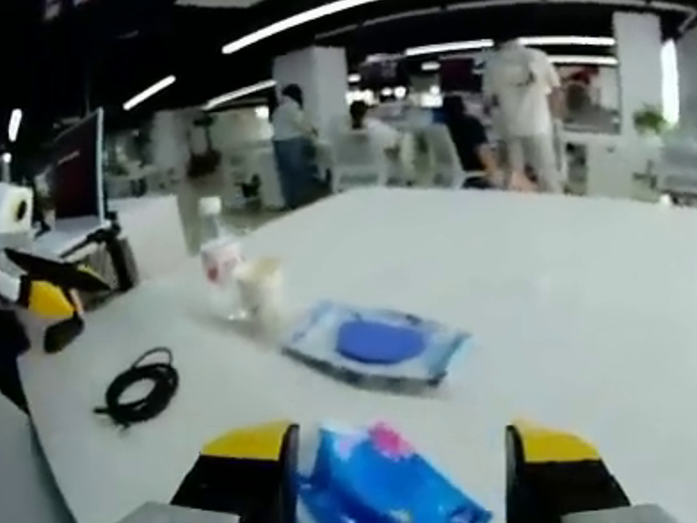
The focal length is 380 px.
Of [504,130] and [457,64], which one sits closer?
[504,130]

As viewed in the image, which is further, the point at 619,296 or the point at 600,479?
the point at 619,296

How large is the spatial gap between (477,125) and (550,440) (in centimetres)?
265.4

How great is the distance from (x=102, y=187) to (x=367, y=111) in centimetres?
289.5

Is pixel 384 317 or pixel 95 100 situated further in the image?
pixel 95 100

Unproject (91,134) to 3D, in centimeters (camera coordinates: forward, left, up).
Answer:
(64.8, 57.0, 27.1)

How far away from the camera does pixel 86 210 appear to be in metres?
0.70

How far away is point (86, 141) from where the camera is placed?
664mm

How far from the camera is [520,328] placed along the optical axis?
41.2cm

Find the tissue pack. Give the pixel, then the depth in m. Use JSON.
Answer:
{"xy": [381, 504], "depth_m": 0.209}

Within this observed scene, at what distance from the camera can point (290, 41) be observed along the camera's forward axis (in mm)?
5537

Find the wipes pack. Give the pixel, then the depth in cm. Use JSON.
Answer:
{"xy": [376, 344], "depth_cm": 41.5}

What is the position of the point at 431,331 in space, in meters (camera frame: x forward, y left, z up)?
(0.428, -0.096, -0.082)

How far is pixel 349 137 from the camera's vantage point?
323.5 centimetres

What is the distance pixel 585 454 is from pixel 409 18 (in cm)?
624.3

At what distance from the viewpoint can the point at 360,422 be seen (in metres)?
0.32

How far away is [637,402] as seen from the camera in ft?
0.84

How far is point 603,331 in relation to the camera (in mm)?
366

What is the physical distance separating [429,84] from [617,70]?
307.0 cm
